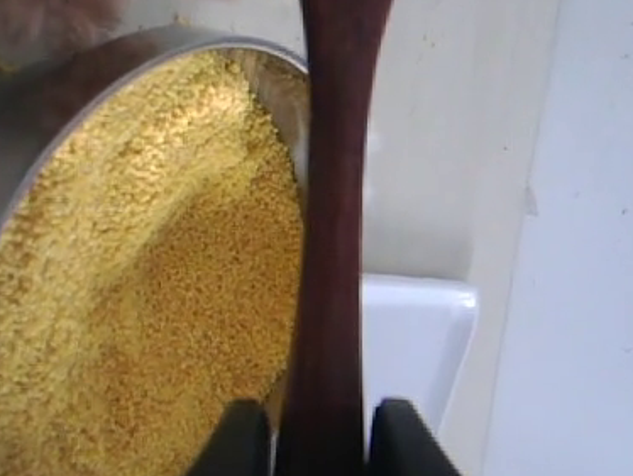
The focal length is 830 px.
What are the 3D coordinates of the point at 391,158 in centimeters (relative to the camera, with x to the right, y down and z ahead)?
(3.7, -3.9, 40.6)

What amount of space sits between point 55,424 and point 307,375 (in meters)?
0.124

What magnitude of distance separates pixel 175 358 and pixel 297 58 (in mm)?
95

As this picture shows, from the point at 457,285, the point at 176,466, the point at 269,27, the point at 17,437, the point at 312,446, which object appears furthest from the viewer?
the point at 457,285

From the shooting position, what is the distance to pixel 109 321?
0.225m

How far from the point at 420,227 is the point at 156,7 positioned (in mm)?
238

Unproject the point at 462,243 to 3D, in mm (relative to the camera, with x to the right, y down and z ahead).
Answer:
(90, 3, 513)

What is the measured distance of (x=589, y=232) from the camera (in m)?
0.554

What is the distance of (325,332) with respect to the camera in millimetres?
102

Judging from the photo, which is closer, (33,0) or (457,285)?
(33,0)

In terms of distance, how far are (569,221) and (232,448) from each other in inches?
19.51

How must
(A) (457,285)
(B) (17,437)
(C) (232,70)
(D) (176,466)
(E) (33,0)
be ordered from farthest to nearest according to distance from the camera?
(A) (457,285) → (D) (176,466) → (C) (232,70) → (B) (17,437) → (E) (33,0)

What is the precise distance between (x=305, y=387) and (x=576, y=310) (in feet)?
1.686

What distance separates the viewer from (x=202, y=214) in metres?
0.245

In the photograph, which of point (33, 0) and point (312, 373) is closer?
point (312, 373)

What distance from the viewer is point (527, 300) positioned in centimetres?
60.3

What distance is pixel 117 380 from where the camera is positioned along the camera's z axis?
228mm

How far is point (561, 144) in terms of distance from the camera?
54.5 centimetres

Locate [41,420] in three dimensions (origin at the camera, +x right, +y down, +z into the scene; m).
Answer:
(-0.065, 0.044, 0.200)

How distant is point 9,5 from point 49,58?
0.058 ft

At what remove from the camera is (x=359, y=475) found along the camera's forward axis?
102 millimetres

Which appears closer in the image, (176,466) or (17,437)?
(17,437)

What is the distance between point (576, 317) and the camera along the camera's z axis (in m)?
0.583
